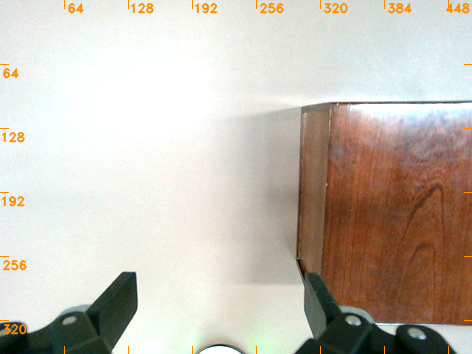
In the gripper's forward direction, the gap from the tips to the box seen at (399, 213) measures 24.9 centimetres.
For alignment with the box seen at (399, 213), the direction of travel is right.
